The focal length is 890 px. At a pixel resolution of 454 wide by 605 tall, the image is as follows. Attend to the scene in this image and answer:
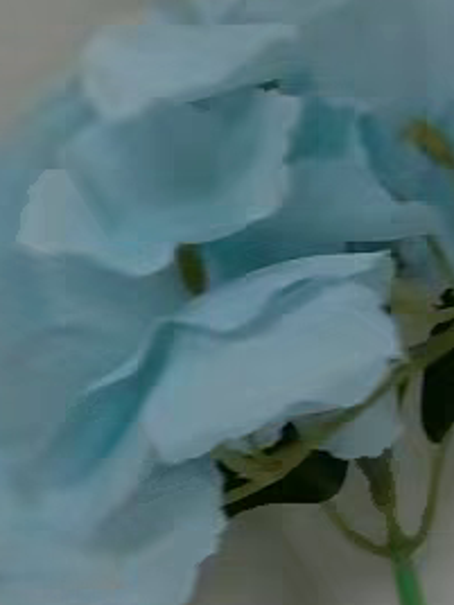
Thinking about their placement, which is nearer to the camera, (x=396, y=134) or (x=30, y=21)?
(x=396, y=134)

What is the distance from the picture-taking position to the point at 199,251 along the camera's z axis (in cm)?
13.4

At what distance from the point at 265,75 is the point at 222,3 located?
1.27 inches

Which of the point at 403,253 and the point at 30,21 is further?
the point at 30,21

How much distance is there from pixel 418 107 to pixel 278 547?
0.099m

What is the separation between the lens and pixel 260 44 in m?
0.137

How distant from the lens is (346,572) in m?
0.198

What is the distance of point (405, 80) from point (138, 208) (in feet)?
0.156

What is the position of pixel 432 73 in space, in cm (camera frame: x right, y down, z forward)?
(3.2, -3.6, 14.6)

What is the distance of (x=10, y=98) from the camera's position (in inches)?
7.77

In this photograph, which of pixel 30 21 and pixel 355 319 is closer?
pixel 355 319

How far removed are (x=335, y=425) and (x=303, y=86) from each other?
0.059 metres

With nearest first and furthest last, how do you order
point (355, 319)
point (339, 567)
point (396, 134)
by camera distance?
point (355, 319)
point (396, 134)
point (339, 567)

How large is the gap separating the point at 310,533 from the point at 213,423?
3.47 inches

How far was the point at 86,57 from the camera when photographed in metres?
0.135

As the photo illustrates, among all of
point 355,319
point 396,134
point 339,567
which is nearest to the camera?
point 355,319

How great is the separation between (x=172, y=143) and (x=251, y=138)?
0.012 metres

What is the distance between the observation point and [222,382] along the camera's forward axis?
121mm

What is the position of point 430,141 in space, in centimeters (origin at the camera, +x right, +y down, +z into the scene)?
(3.2, -2.6, 14.7)

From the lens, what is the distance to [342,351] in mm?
125

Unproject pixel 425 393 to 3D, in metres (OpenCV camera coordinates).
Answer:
(0.039, 0.018, 0.183)

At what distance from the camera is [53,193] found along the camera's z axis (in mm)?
123

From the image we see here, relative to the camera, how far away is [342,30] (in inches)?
5.65
